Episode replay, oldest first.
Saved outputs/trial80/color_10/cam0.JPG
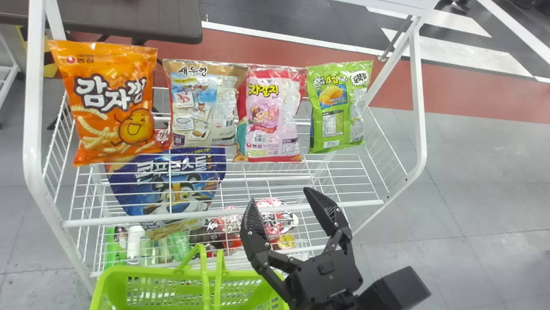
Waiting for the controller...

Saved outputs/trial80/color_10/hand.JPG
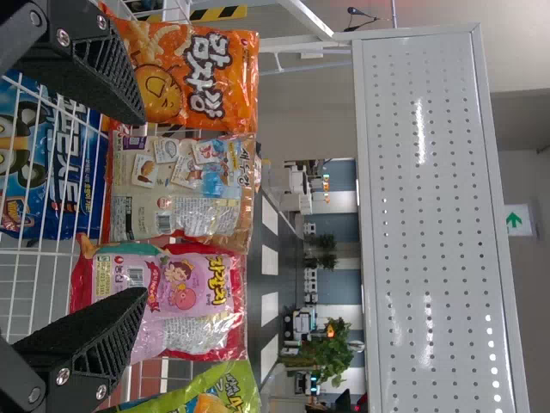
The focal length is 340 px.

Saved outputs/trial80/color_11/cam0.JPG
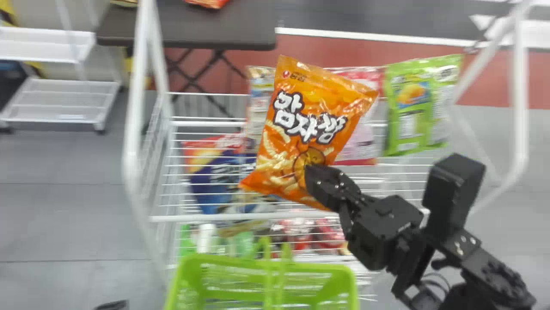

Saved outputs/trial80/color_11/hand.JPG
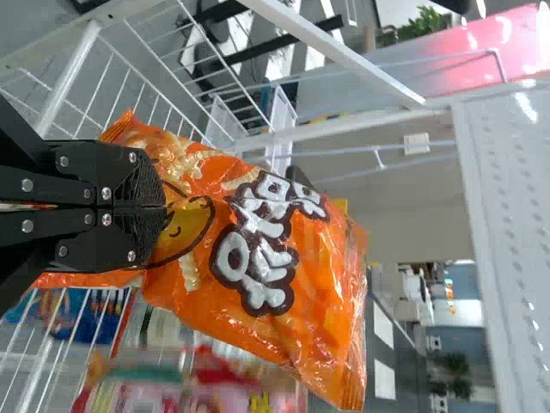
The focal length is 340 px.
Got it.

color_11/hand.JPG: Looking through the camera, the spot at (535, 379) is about 26.9 centimetres away.
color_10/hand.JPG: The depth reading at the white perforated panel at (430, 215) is 46.5 centimetres.
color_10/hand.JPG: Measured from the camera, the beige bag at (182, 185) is 43.4 centimetres away.
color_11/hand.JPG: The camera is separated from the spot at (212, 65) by 211.7 centimetres.
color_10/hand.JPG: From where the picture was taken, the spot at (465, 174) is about 46.9 centimetres away.
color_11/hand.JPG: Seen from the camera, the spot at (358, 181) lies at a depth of 173.2 centimetres.
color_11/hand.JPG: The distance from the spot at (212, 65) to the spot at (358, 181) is 118.6 centimetres.
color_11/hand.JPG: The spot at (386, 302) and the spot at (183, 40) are 563.9 centimetres apart.
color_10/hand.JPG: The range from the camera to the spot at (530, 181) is 223.4 centimetres.
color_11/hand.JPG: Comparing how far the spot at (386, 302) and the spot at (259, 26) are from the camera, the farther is the spot at (386, 302).
